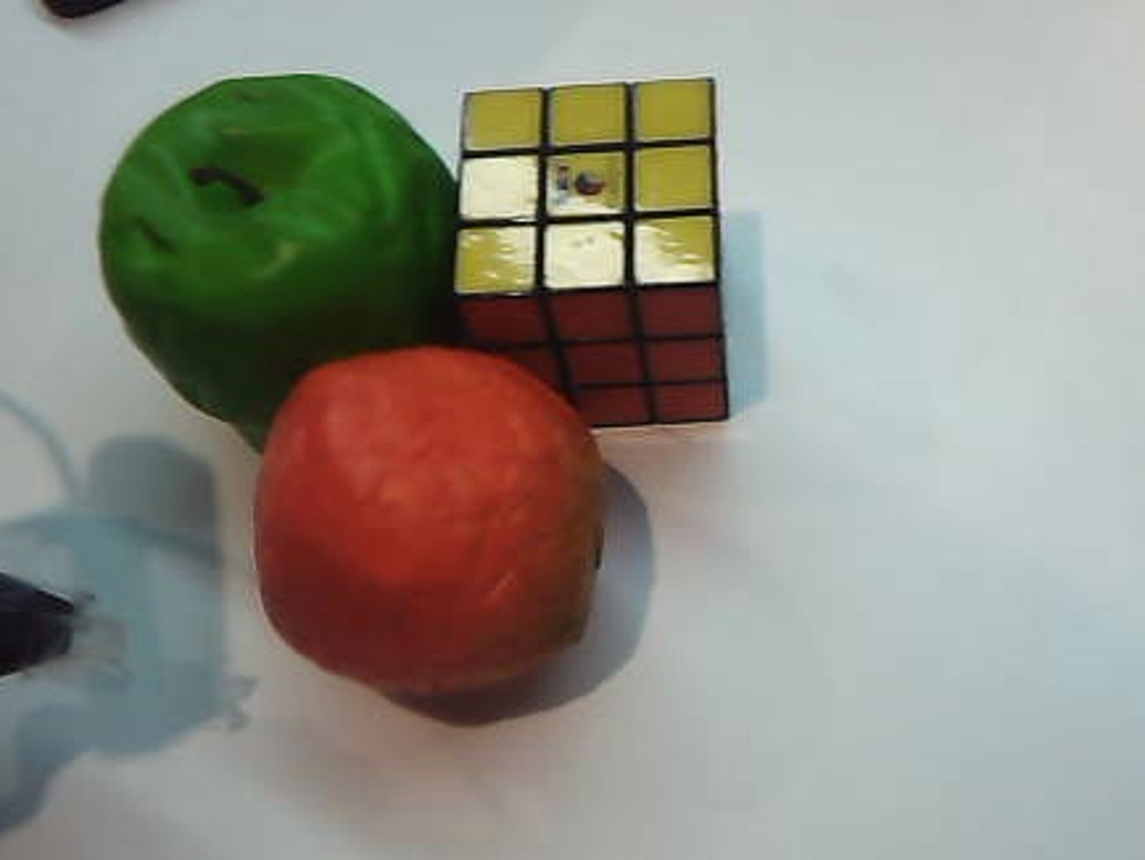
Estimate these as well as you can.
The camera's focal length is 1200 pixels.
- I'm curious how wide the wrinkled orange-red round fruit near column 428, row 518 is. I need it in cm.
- 6.7 cm
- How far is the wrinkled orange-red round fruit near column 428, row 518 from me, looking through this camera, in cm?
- 21.4 cm
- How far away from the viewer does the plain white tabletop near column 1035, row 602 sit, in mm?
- 276 mm
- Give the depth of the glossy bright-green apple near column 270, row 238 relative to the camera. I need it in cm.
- 24.4 cm
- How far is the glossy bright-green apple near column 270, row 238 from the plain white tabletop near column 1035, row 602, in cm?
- 18.4 cm
